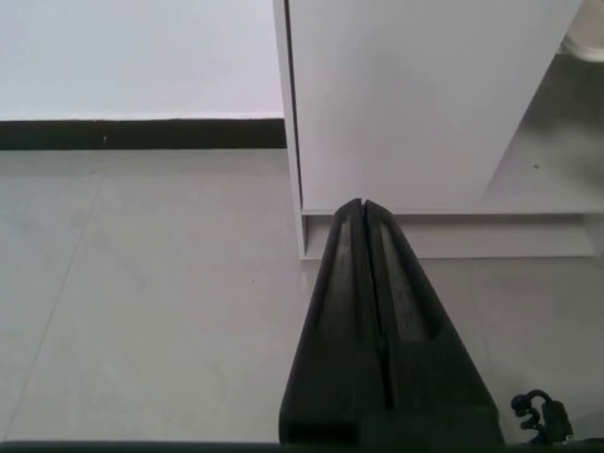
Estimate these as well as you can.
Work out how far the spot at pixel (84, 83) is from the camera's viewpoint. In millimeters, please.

632 mm.

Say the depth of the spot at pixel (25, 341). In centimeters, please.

54.9 cm.

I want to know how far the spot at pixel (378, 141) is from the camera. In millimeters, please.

404 mm.

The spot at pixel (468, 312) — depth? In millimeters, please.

553 mm.

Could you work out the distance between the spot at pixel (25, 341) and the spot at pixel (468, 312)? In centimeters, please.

59.2 cm.

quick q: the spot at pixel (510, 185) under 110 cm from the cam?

Yes.

